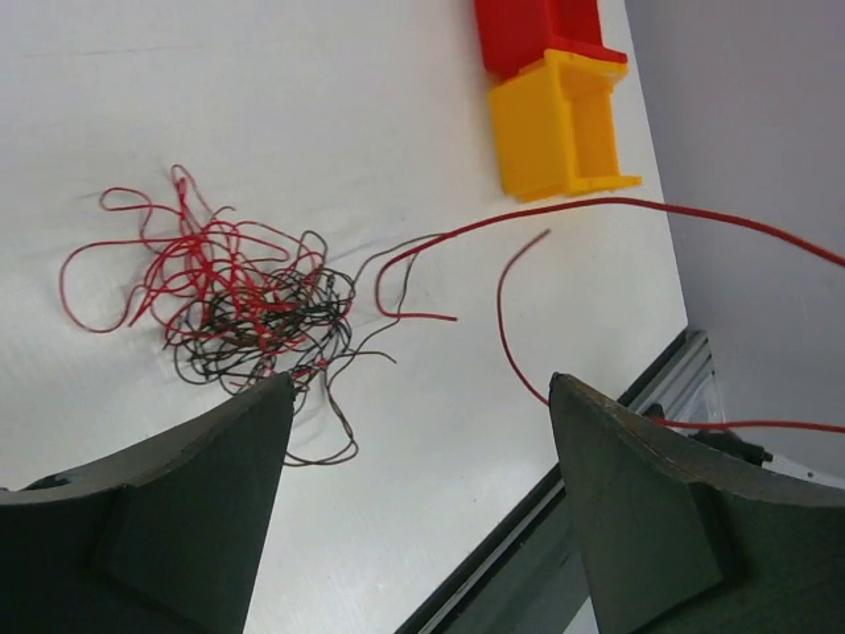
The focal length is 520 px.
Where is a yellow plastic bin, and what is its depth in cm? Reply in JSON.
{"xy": [552, 112], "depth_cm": 43.9}
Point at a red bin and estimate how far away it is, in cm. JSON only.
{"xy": [518, 29], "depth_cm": 44.6}
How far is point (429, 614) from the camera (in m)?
0.436
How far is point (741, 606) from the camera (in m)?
0.064
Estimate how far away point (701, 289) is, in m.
0.814
